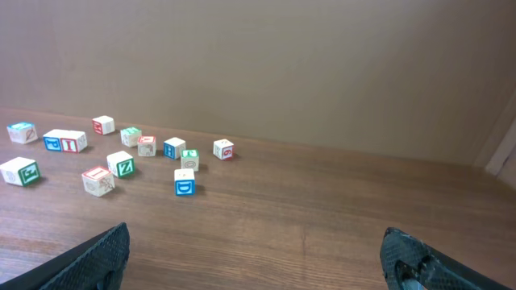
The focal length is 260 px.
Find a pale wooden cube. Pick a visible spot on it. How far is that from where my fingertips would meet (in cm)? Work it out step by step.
Where the fingertips would meet: pixel (255, 240), depth: about 9.5 cm
Pale wooden cube: pixel (22, 130), depth: about 47.9 cm
Ahead = object depth - fingertip depth = 47.9 - 9.5 = 38.4 cm
Right of the fingertips: about -43.2 cm
Down from the fingertips: about -6.1 cm
Total distance = sqrt(ahead^2 + right^2 + down^2) = sqrt(38.4^2 + (-43.2)^2 + (-6.1)^2) = 58.1 cm
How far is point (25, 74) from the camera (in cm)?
59.9
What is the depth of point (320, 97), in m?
0.580
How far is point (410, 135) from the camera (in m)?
0.605
